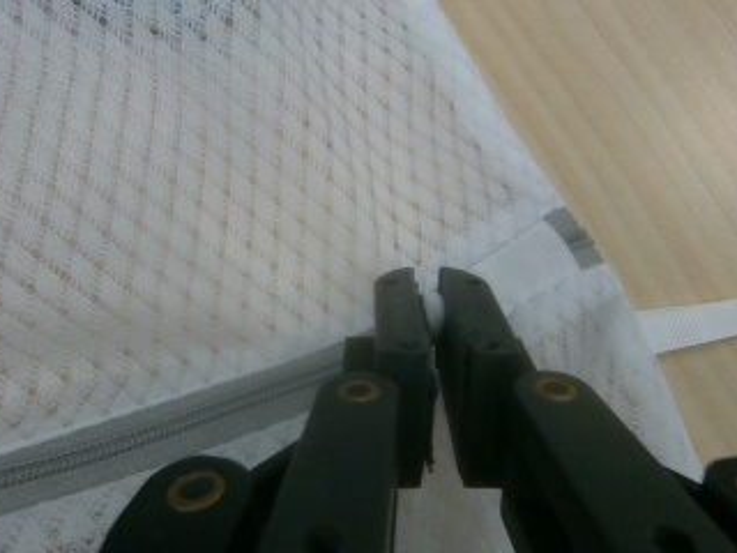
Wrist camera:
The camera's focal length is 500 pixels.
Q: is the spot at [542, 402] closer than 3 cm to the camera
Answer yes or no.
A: no
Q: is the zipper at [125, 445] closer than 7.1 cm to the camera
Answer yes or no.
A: no
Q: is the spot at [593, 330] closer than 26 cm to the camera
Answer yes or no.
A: yes
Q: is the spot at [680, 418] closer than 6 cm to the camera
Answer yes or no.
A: no
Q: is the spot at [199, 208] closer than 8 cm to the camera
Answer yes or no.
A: no
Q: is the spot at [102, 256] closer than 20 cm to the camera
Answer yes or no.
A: yes
